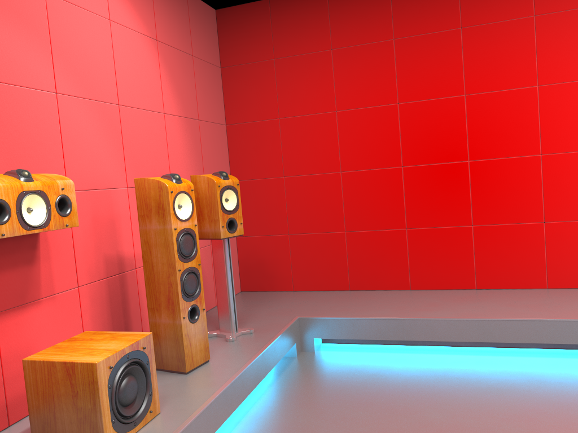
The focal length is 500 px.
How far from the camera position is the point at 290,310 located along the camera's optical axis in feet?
12.2

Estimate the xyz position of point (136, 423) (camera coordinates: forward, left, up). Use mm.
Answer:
(2021, 614, -835)

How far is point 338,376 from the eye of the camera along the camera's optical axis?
9.99ft

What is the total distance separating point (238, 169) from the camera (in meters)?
4.43

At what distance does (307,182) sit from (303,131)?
1.43 feet

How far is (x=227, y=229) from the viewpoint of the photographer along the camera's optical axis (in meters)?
3.10

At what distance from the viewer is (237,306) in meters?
4.00

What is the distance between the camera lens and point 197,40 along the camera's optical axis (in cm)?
401

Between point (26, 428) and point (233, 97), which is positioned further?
point (233, 97)

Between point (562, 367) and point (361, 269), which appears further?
point (361, 269)

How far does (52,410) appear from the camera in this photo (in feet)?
6.25

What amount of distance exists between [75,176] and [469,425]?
2.32 metres

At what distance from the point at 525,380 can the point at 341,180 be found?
2028 millimetres

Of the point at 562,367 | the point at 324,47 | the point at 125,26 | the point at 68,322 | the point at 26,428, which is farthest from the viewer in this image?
the point at 324,47

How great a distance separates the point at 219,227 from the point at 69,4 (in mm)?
1461

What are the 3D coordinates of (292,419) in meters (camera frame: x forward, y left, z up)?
(2.55, -0.02, -1.04)

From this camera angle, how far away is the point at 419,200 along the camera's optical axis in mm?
3971

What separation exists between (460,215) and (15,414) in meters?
3.17

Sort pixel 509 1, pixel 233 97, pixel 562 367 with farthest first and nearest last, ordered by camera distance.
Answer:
1. pixel 233 97
2. pixel 509 1
3. pixel 562 367

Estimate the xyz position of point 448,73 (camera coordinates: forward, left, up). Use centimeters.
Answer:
(382, -122, 110)

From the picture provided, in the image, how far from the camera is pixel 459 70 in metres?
3.79

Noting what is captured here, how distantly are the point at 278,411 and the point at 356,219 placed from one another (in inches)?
75.0

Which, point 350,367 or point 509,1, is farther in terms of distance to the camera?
point 509,1
